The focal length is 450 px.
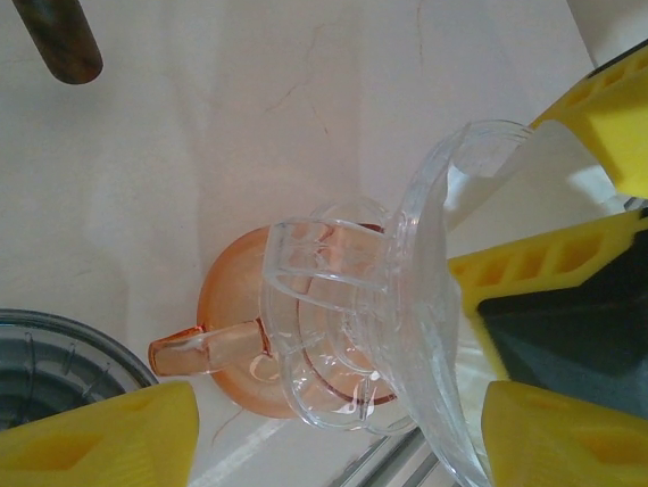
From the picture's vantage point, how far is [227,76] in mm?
269

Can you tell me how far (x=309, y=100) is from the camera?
0.979ft

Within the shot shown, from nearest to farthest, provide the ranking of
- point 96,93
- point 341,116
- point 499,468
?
point 499,468 < point 96,93 < point 341,116

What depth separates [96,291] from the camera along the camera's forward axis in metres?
0.211

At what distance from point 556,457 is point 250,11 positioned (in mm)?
298

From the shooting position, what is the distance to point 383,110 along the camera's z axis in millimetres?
334

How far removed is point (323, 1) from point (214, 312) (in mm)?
236

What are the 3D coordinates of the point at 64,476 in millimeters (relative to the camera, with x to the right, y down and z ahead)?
(-34, 31, 60)

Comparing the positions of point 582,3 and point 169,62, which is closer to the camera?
point 169,62

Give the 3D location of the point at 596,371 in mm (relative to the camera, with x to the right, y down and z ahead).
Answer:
(55, 26, 89)

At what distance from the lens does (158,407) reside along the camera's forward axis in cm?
7.9

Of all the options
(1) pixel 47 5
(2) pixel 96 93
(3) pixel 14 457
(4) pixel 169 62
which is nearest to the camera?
(3) pixel 14 457

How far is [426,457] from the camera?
0.296 m

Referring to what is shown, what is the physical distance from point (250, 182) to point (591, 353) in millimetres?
210

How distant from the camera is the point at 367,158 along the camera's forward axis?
12.46 inches

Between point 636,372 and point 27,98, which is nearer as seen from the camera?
point 636,372

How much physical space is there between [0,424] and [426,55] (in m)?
0.371

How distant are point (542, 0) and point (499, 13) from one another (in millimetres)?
103

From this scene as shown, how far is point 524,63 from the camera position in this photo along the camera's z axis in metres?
0.458

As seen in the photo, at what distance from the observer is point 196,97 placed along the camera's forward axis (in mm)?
255

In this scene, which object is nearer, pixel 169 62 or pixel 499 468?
pixel 499 468

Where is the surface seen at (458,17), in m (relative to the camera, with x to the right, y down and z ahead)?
(0.126, -0.211, 0.409)

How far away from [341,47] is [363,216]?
127 mm
